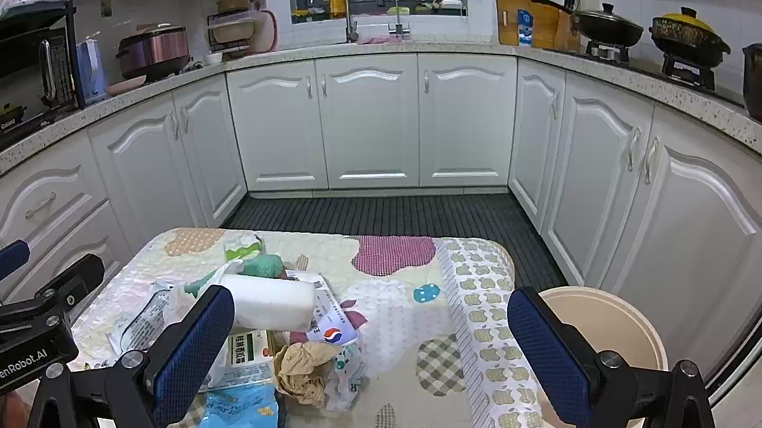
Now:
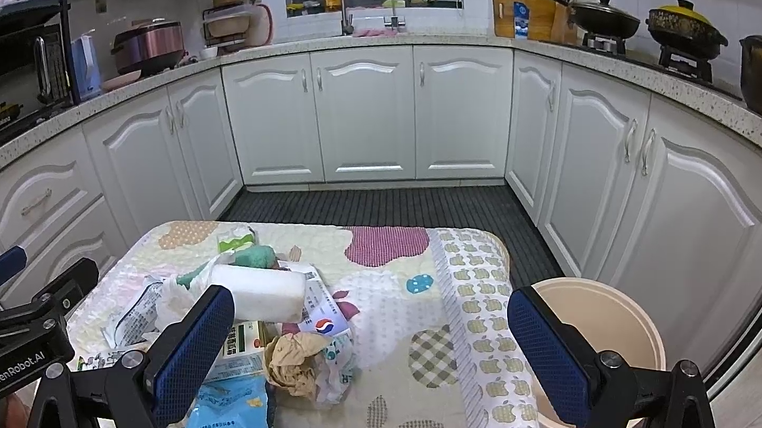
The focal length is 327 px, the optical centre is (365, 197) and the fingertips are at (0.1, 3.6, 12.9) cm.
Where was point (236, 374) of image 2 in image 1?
[245, 382]
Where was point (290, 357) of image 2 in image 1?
[299, 366]
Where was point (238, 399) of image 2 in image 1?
[248, 408]
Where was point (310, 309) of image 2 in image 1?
[318, 318]
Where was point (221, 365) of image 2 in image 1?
[230, 373]
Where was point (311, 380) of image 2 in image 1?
[320, 389]
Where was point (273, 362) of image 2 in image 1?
[282, 371]
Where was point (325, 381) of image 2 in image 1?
[334, 389]
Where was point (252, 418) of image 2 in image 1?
[263, 427]
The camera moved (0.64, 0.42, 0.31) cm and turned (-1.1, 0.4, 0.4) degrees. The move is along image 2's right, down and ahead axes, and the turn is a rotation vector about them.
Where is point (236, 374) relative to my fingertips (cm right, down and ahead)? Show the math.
Match in image 1: (245, 382)
Lens distortion: too large to triangulate
Depth ≈ 24.5 cm
Right of the camera ≈ -11.5 cm
Down from the camera ≈ 15.9 cm
From the fingertips = (right, down, depth) − fingertips = (-11.5, 15.9, 24.5) − (0.1, 3.6, 12.9) = (-11.6, 12.3, 11.6) cm
Would the fingertips close on that exact spot? no
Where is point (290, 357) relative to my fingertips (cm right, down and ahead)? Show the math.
Match in image 1: (299, 366)
Lens distortion: too large to triangulate
Depth ≈ 24.5 cm
Right of the camera ≈ -6.2 cm
Down from the camera ≈ 13.4 cm
From the fingertips = (right, down, depth) − fingertips = (-6.2, 13.4, 24.5) − (0.1, 3.6, 12.9) = (-6.3, 9.8, 11.6) cm
Would the fingertips close on that exact spot? no
